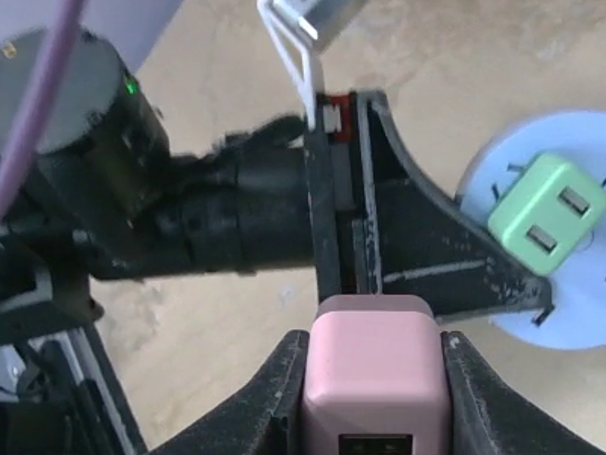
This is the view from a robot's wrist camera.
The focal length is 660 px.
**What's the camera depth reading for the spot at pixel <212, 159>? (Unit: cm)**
29.0 cm

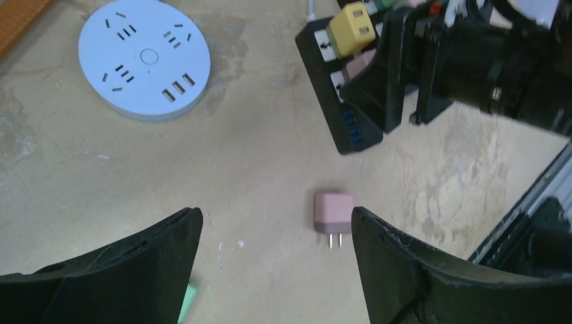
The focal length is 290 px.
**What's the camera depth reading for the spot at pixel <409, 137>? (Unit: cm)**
40.2 cm

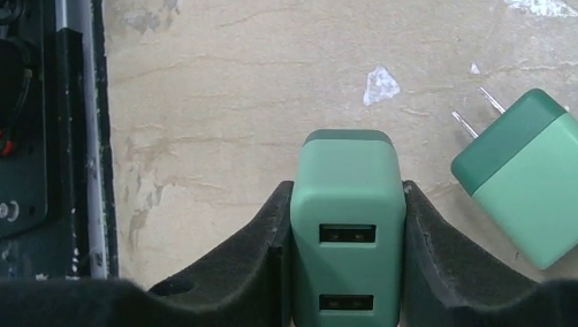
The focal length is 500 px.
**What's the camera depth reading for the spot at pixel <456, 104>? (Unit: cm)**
19.4 cm

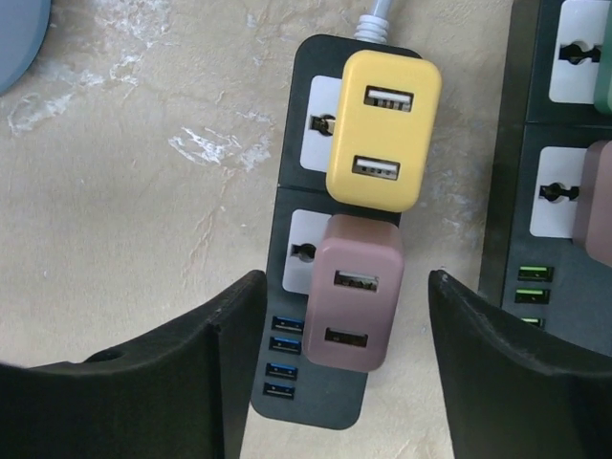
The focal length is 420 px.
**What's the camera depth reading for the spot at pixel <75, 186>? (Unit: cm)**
20.6 cm

